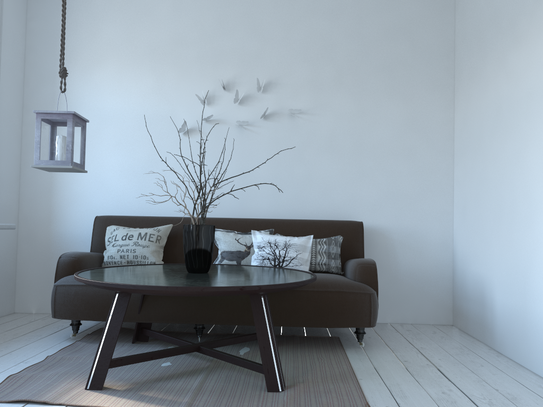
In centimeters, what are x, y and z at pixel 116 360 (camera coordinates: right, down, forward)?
(-74, 71, 224)

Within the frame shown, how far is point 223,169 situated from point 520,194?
2229mm

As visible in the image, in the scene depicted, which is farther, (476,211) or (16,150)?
(16,150)

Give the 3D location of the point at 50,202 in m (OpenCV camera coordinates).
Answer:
(-1.88, -0.08, 3.99)

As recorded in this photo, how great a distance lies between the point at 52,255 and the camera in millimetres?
3977

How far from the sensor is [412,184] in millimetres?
3892

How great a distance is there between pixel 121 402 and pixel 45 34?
337cm

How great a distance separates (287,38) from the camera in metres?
3.97

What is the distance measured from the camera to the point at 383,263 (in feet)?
12.7

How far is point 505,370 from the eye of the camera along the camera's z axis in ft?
8.50

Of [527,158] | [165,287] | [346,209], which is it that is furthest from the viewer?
[346,209]

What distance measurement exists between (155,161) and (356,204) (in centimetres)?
173

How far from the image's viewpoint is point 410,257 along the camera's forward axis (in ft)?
12.7

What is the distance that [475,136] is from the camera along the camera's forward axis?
3.45 m

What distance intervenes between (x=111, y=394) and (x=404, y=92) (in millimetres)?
3154

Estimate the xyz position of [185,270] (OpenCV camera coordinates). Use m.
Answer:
(-0.51, 0.34, 2.76)

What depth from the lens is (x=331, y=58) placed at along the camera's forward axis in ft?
13.0

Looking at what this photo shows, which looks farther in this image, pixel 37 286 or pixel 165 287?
pixel 37 286

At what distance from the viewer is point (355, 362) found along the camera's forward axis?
2687mm

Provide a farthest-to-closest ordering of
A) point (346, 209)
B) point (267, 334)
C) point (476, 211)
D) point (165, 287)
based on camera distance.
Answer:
1. point (346, 209)
2. point (476, 211)
3. point (267, 334)
4. point (165, 287)

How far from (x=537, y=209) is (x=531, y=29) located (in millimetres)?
1029

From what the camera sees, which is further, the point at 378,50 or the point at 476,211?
the point at 378,50

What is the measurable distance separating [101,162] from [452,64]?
120 inches
